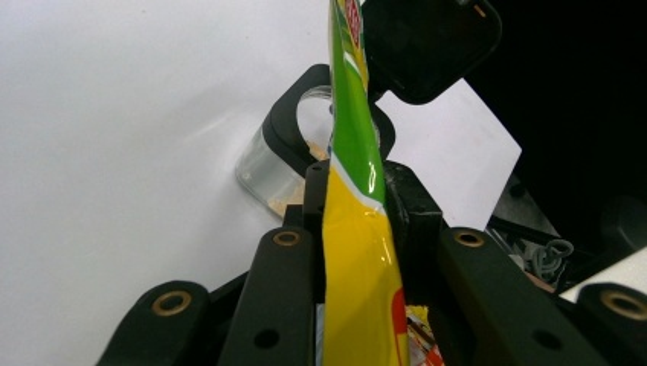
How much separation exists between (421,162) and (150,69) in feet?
0.851

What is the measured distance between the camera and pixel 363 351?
2.46 inches

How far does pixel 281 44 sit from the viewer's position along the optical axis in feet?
1.017

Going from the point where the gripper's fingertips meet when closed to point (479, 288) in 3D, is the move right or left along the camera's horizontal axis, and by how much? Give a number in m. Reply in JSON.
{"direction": "right", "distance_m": 0.019}

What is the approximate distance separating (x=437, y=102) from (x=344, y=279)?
36.7 cm

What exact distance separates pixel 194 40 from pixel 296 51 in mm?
94

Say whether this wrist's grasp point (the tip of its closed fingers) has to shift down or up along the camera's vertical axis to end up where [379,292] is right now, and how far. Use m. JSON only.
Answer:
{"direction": "down", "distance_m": 0.020}

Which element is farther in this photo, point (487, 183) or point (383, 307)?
point (487, 183)

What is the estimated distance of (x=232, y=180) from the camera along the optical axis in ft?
0.800

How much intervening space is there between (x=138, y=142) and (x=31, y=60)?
0.260 feet

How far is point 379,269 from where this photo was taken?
0.068 metres

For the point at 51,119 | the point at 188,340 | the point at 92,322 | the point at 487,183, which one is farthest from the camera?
the point at 487,183

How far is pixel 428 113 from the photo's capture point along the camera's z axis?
0.377 meters

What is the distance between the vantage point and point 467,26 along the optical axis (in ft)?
0.588

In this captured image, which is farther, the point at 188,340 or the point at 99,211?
the point at 99,211

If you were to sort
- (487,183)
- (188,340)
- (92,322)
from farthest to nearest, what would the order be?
1. (487,183)
2. (92,322)
3. (188,340)

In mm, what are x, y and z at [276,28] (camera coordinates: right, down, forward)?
(-44, -148, 314)

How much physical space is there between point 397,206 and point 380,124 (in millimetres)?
143

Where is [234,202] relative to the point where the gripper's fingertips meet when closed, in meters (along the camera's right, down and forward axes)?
(-0.074, 0.012, 0.127)

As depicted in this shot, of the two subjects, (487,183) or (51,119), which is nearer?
(51,119)

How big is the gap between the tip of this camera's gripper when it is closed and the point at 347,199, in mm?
35

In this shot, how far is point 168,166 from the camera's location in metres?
0.226

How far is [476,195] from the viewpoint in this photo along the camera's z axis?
0.369 metres

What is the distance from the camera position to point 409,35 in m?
0.195

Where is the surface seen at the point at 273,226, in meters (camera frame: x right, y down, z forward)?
(-0.037, 0.032, 0.247)

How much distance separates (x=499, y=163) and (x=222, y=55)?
1.123 feet

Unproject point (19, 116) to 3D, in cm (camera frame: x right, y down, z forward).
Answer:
(-18.0, -3.9, 19.4)
